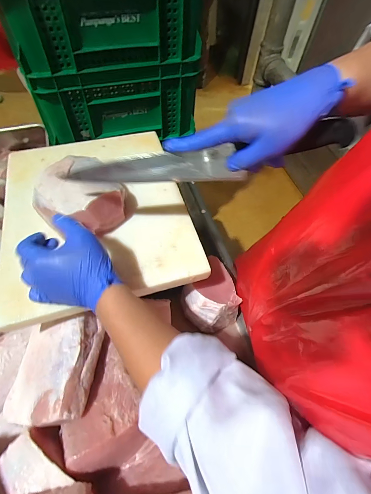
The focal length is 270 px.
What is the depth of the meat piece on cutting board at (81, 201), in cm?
44.2
